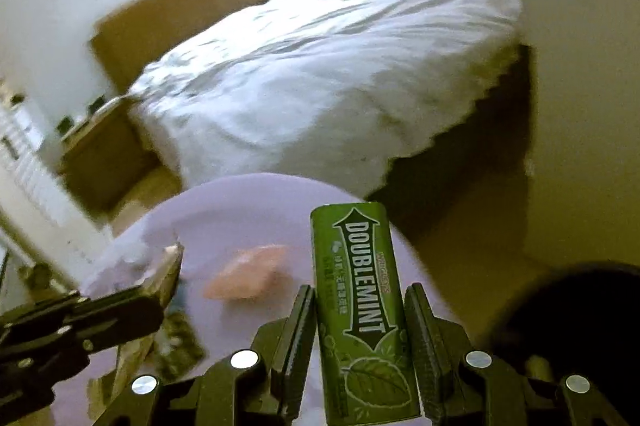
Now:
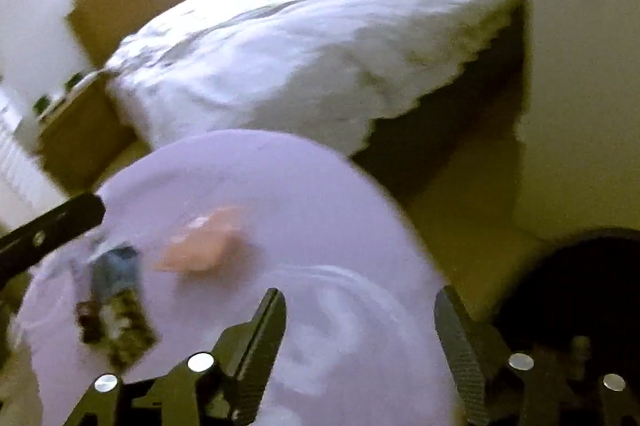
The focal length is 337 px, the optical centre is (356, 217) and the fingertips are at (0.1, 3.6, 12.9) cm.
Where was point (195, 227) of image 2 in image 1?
[238, 261]
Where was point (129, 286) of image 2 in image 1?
[178, 310]
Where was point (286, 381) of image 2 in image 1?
[319, 385]
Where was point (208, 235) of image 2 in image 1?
[251, 268]
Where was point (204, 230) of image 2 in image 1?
[247, 264]
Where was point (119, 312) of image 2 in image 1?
[170, 332]
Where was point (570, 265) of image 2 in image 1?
[561, 297]
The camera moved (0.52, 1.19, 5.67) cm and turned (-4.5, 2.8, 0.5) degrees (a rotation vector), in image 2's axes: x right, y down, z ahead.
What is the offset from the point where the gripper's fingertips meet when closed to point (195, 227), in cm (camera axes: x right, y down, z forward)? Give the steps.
In image 1: (238, 261)
Lens distortion: too large to triangulate
Depth ~ 25.7 cm
Right of the camera ~ -13.4 cm
Down from the camera ~ 0.9 cm
From the fingertips = (right, down, depth) - fingertips = (-13.4, 0.9, 25.7) - (0.1, 3.6, 12.9) = (-13.5, -2.7, 12.8) cm
Between the fingers? no
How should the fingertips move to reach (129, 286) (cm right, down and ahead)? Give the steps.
In image 1: (178, 310)
Lens distortion: too large to triangulate
Depth ~ 24.4 cm
Right of the camera ~ -20.2 cm
Down from the camera ~ 6.2 cm
From the fingertips = (right, down, depth) - fingertips = (-20.2, 6.2, 24.4) - (0.1, 3.6, 12.9) = (-20.3, 2.6, 11.5) cm
Between the fingers? no
